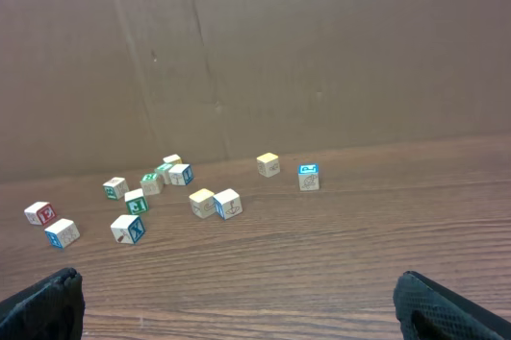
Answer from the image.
**If you edit the photo so the small letter cube seen at x=308, y=169 and the whitish cube seen at x=228, y=207 trade places, would the small letter cube seen at x=308, y=169 then be on the right or left of the whitish cube seen at x=228, y=207?**
left

**Looking from the camera, on which side of the whitish cube seen at x=228, y=207 would you find the small letter cube seen at x=308, y=169, right or left?**
right

